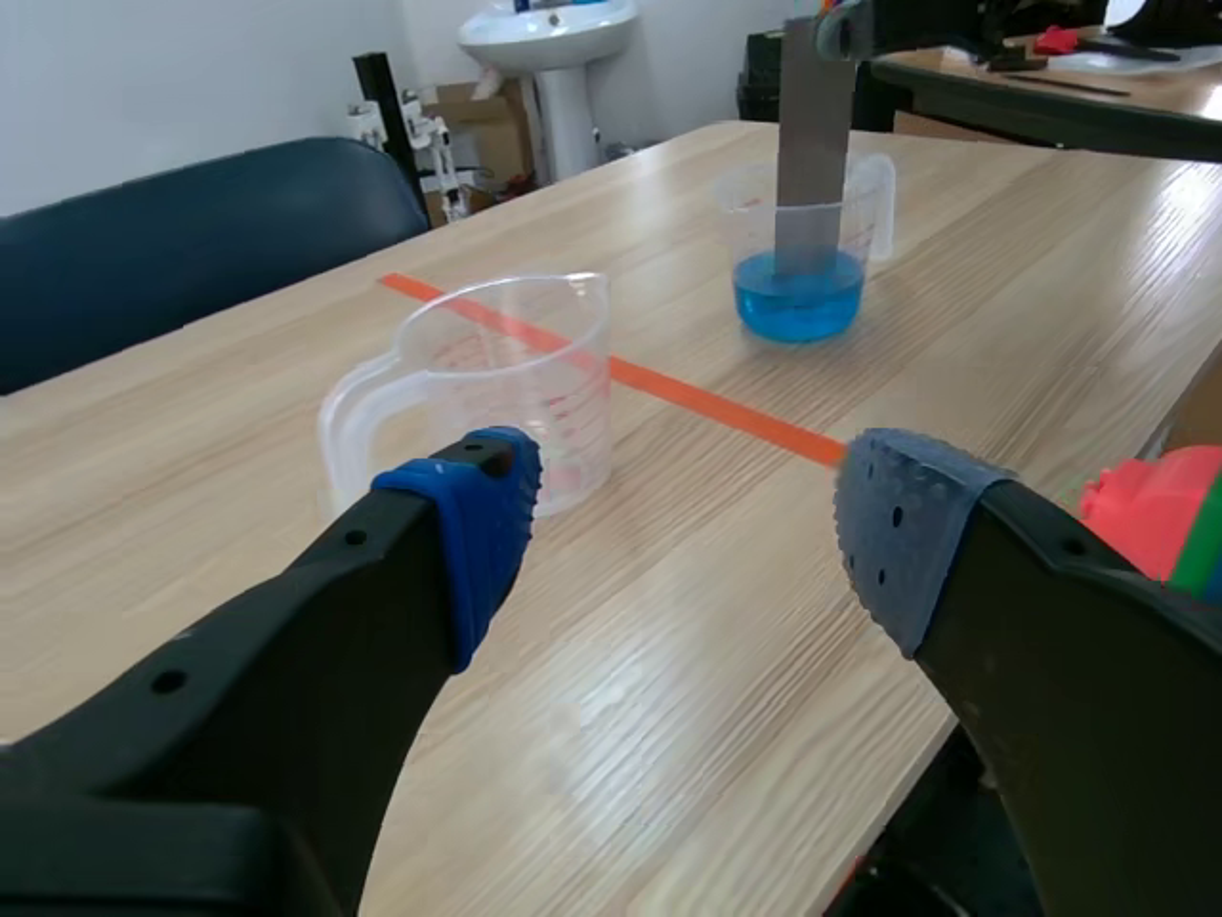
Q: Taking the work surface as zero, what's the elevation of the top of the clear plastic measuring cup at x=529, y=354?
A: 87 mm
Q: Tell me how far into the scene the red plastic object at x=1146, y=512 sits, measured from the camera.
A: 250 mm
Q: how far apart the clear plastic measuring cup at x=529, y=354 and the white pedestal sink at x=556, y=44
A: 2279 mm
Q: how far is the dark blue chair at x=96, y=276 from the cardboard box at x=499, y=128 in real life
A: 2167 mm
